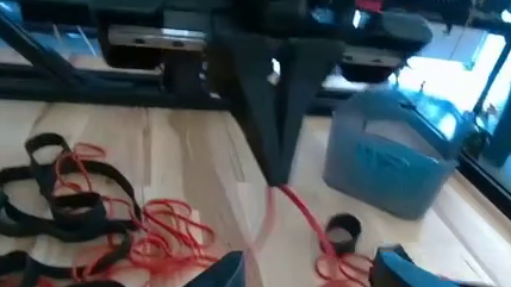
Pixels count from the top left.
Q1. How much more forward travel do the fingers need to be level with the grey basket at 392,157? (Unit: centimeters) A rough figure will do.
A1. Looks like 29cm.

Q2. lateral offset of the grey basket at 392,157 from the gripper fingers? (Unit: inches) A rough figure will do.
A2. From here, 4in right.

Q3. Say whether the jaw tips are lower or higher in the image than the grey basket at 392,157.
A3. The jaw tips are lower in the image.

